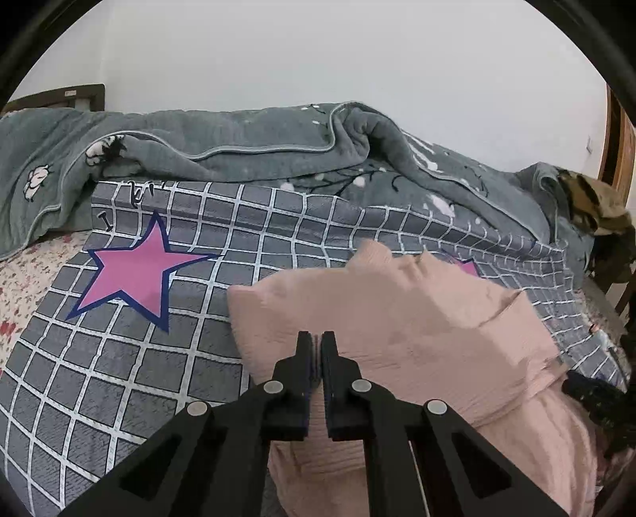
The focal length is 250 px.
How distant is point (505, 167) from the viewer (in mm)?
678

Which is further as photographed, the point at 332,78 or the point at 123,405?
the point at 332,78

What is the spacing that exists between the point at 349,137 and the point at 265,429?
1.294 ft

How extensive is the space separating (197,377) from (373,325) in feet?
0.49

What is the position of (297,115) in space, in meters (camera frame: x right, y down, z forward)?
(-0.031, -0.292, 0.374)

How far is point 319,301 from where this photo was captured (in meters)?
0.22

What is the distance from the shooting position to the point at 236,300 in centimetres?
19.5

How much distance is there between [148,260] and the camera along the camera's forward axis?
227mm

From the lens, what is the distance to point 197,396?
135 millimetres

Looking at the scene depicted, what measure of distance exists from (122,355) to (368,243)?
0.29 meters

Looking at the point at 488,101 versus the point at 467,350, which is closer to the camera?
the point at 467,350

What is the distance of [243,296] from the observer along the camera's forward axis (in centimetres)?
19.9

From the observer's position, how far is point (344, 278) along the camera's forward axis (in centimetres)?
25.9

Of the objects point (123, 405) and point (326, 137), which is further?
point (326, 137)

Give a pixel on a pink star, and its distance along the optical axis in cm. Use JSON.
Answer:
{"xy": [134, 274], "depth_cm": 20.6}

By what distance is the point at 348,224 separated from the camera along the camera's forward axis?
0.34 metres

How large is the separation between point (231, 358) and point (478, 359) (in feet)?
0.69

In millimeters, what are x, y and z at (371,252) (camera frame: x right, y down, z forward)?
(70, -29, 295)
